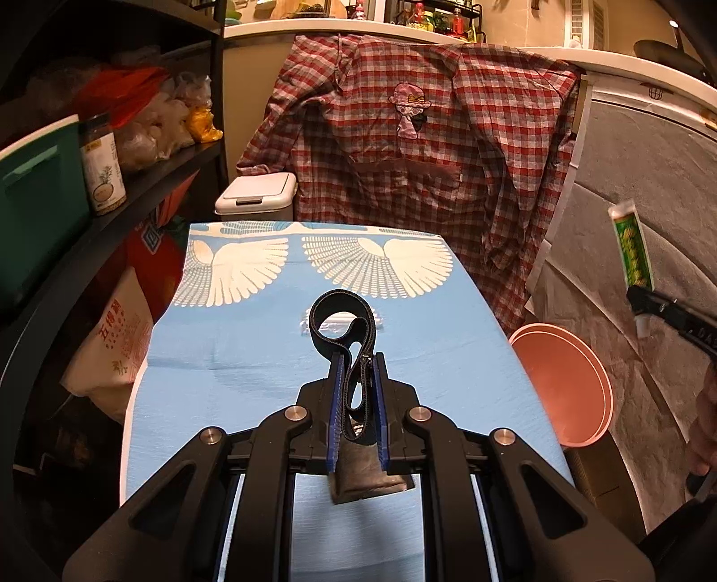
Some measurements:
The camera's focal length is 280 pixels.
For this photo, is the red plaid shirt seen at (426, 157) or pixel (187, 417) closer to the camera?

It's pixel (187, 417).

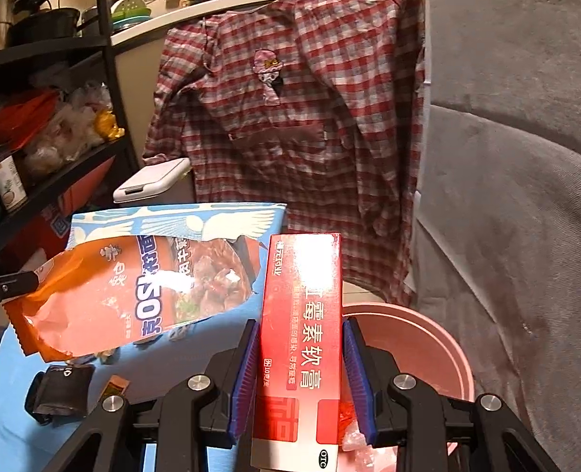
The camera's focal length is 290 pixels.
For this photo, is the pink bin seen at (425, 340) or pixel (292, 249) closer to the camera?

It's pixel (292, 249).

